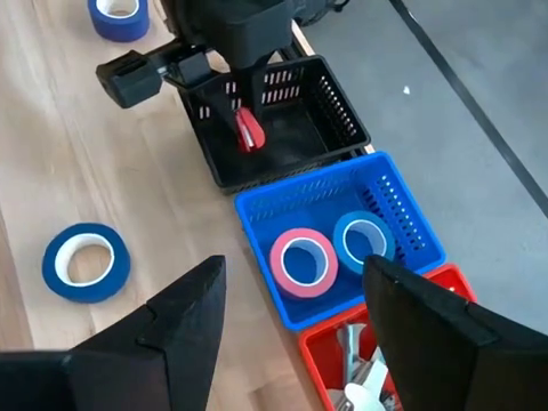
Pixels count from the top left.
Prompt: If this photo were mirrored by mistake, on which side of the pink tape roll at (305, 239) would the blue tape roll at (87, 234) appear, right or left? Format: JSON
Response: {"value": "right"}

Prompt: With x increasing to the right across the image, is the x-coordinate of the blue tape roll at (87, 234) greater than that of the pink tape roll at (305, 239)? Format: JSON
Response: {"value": "no"}

